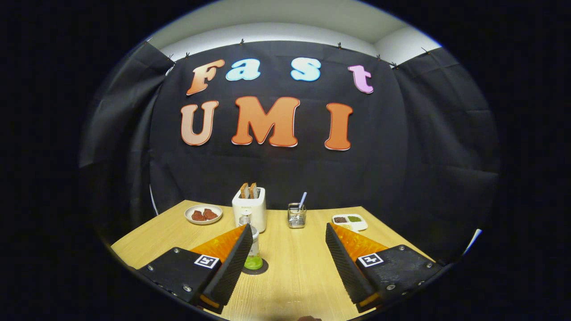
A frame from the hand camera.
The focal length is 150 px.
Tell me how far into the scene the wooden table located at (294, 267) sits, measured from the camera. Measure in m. It's roughly 0.329 metres from the lens.
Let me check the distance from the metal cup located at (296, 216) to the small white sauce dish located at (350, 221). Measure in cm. I get 26.4 centimetres.
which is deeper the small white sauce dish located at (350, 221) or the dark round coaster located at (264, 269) The small white sauce dish is further away.
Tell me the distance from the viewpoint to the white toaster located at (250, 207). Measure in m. Roughly 0.520 metres.
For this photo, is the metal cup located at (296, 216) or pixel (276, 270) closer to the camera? Looks like pixel (276, 270).
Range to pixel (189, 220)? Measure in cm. It's roughly 52.1 centimetres from the lens.
